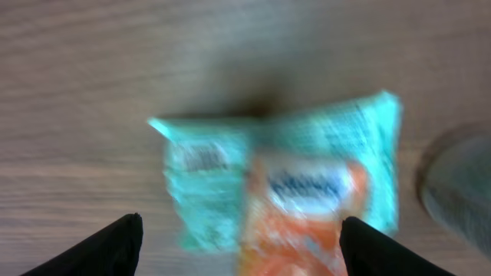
Required end-effector translation to the pale teal packet near [348, 129]? -> The gripper-frame move from the fingertips to the pale teal packet near [348, 129] is 4.9 centimeters to the right, 2.6 centimeters up and 3.6 centimeters forward.
